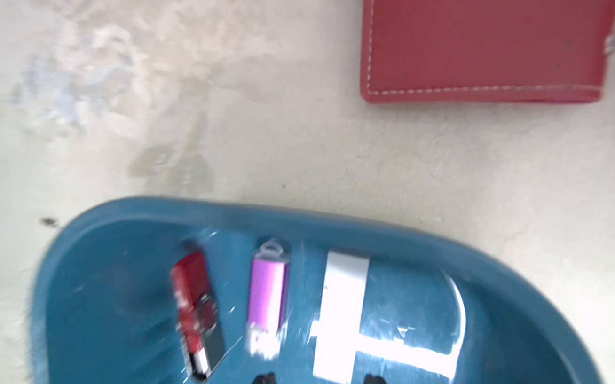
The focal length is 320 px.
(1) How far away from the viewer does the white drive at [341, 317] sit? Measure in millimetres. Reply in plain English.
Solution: About 144 mm.
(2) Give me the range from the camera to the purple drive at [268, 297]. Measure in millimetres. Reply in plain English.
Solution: I'd say 146 mm.
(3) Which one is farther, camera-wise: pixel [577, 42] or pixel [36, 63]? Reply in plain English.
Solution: Pixel [36, 63].
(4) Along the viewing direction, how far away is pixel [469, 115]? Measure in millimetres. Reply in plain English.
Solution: That's 123 mm.
